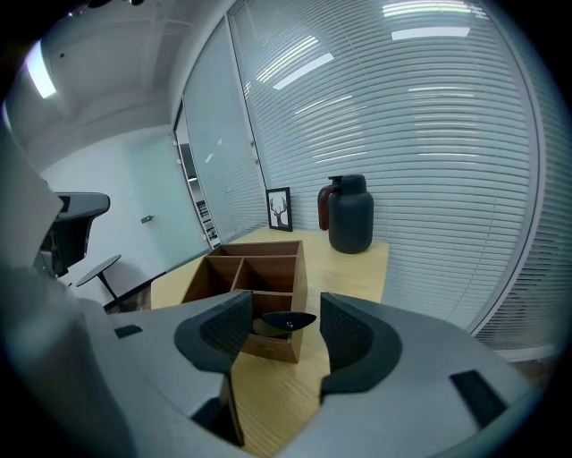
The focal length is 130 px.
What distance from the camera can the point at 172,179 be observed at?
179.2 cm

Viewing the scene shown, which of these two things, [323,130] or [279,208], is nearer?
[323,130]

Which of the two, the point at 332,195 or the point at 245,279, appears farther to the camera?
the point at 332,195

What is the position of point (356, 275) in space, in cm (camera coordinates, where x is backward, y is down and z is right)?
(-28.7, 11.2, 16.3)

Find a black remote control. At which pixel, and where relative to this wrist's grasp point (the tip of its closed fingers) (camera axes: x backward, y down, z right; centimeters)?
(289,321), offset (1.4, 2.1, 0.9)

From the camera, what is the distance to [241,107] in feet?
1.84

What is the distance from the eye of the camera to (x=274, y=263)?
21.3cm

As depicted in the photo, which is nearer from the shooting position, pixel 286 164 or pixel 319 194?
pixel 319 194

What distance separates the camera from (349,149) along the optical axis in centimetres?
37.6

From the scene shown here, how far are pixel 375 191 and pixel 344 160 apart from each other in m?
0.14

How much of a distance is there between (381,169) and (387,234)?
212mm

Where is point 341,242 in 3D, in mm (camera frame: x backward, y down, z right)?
(-369, 45, 158)

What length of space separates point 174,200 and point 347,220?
2.57 m

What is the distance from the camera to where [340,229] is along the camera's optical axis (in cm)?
35.8

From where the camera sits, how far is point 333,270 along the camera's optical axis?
32.1cm

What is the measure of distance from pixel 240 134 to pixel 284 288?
2.594ft

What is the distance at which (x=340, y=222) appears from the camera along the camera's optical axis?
35.2 centimetres

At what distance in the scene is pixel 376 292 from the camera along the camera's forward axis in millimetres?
224
